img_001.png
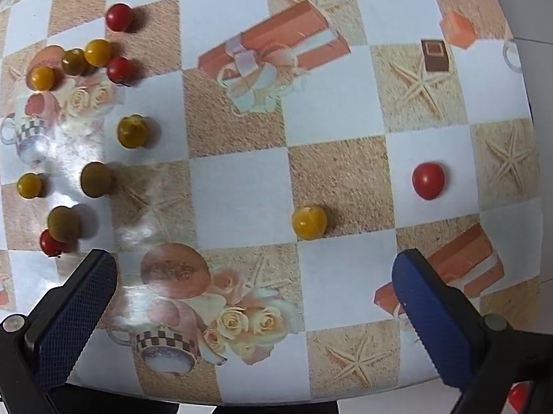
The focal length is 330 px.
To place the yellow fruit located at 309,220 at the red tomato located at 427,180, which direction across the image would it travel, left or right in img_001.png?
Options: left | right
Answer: right
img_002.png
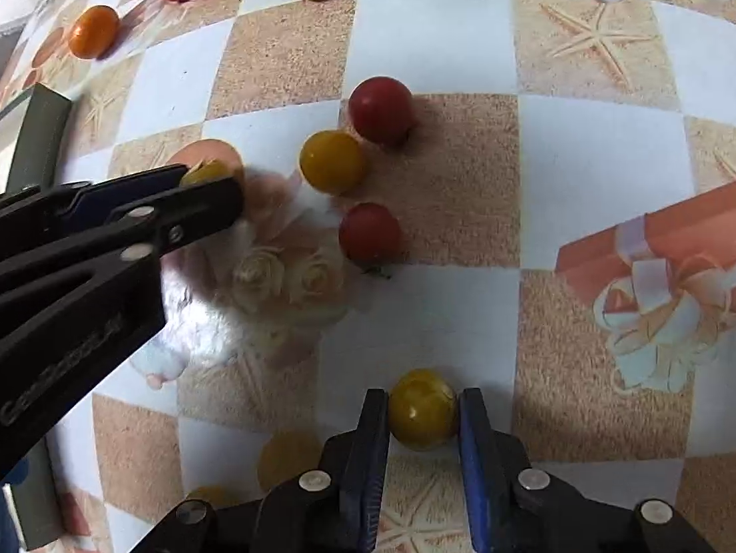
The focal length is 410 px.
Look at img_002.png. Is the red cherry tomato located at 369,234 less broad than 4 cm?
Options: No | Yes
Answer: Yes
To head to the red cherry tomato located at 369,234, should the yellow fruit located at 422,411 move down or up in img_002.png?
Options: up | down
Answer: up
